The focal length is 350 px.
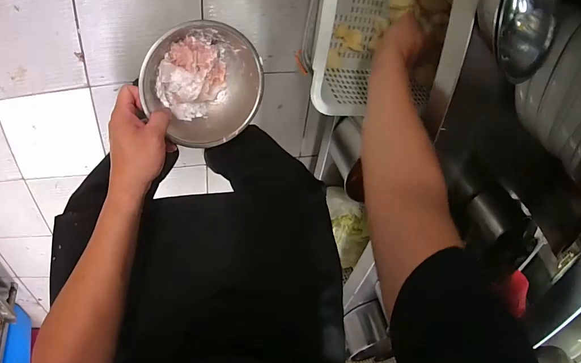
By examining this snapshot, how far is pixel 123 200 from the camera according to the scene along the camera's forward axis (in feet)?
1.133

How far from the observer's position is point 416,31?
522mm

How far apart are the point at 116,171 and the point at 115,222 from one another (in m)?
0.058

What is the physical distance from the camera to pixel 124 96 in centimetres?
36.4

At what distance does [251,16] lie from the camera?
79.2 cm

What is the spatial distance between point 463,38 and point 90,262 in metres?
0.518

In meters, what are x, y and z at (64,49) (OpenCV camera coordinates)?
(-0.541, -0.327, 0.678)

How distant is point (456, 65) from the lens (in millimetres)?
396

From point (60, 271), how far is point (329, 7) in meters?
0.551

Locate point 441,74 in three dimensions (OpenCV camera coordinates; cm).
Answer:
(21.3, -13.7, 42.9)

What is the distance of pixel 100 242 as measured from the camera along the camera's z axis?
338 mm

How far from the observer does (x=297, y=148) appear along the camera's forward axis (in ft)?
3.806

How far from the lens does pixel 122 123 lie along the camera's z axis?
0.352 meters

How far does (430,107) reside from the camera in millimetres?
465

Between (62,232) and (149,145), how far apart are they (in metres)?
0.214

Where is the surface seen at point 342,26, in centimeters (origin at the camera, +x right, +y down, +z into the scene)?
(11.3, -29.5, 63.0)
